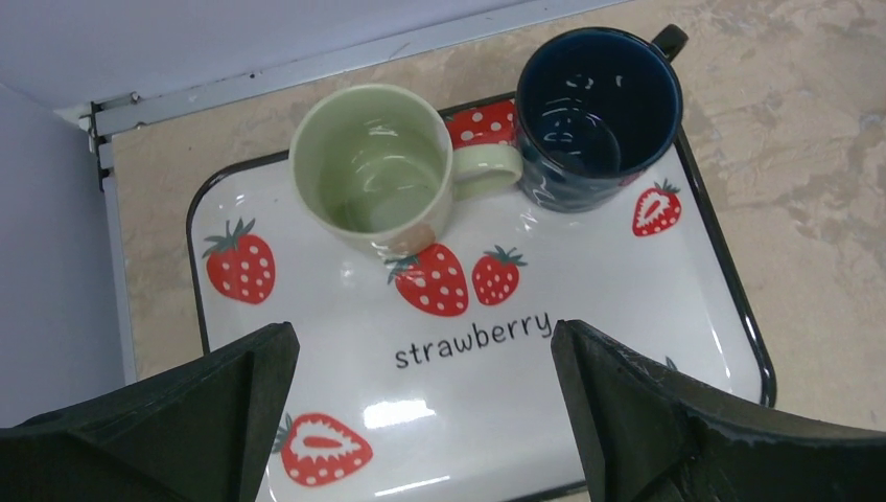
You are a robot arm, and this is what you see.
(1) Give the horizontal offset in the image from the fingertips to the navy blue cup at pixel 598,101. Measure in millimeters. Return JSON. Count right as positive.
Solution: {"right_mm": 107}
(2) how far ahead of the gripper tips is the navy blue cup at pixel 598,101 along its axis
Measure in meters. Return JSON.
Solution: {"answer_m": 0.196}
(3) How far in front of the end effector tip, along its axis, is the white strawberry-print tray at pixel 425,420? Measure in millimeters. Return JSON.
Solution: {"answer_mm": 38}
